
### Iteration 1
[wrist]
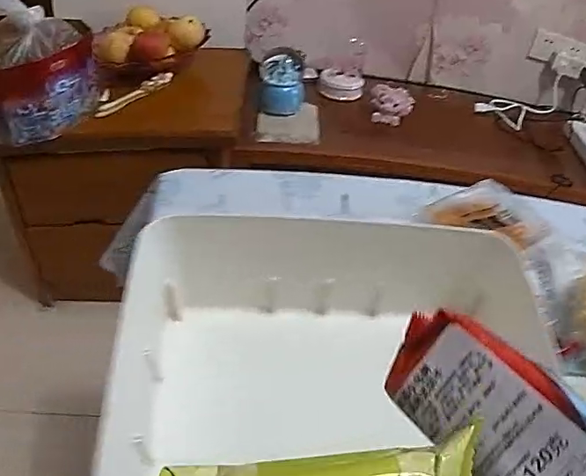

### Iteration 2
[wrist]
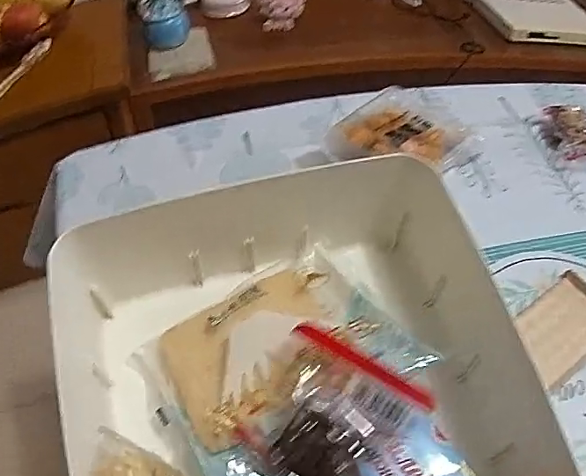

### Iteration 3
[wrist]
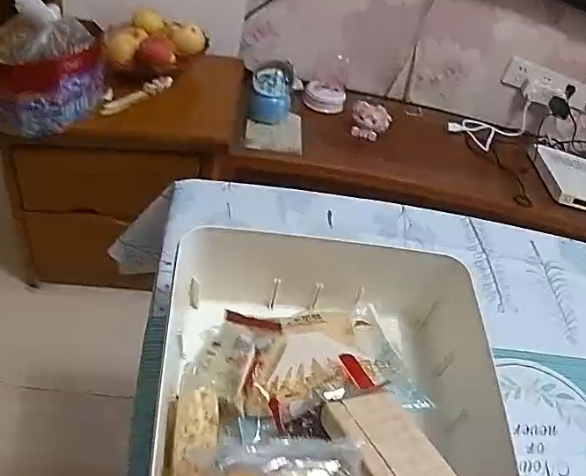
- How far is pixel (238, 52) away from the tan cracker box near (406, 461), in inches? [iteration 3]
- Somewhere around 47.3 in.
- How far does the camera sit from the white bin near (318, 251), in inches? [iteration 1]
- It's roughly 14.0 in from the lens.
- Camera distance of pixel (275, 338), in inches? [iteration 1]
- Roughly 14.8 in.
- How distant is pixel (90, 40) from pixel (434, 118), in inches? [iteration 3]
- ~37.3 in
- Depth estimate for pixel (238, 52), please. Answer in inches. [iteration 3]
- 52.0 in or so.
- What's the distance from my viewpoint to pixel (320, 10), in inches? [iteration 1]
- Approximately 50.1 in.
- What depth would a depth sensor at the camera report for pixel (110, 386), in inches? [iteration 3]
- About 43.2 in.
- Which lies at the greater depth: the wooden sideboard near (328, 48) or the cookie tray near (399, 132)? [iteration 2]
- The wooden sideboard is the farther one.
